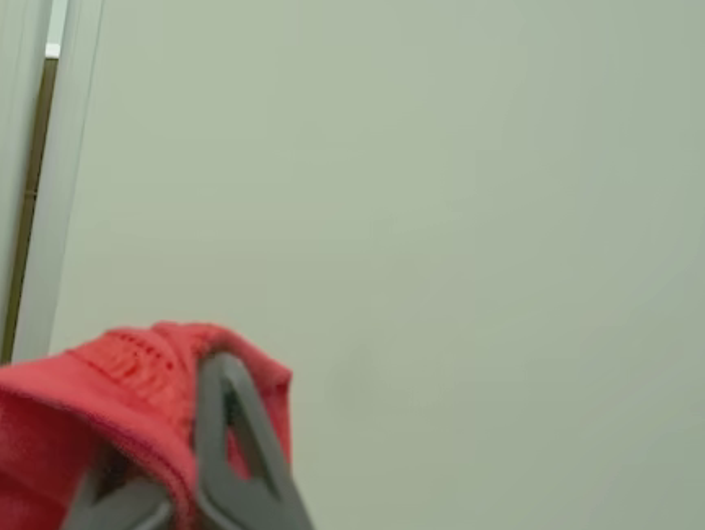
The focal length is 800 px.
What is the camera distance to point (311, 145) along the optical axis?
2.304 ft

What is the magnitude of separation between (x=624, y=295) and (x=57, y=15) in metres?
0.54

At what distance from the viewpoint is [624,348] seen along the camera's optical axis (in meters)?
0.72

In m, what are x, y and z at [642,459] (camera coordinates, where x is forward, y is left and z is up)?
(0.714, -0.230, -0.160)

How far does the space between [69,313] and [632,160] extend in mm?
489

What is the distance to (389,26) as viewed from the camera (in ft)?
2.37

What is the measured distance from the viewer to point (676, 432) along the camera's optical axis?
720 mm

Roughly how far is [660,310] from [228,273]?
0.35 m

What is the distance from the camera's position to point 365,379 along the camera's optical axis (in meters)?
0.69

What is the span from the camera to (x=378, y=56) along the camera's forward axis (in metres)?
0.72

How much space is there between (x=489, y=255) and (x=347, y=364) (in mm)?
148

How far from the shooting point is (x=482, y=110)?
727 mm

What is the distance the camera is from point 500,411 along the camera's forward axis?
70.1 centimetres

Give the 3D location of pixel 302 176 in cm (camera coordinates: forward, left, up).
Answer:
(69.8, 4.4, 7.4)

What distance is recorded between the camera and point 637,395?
719 millimetres

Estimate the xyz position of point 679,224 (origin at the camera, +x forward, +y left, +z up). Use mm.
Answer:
(741, -262, 31)
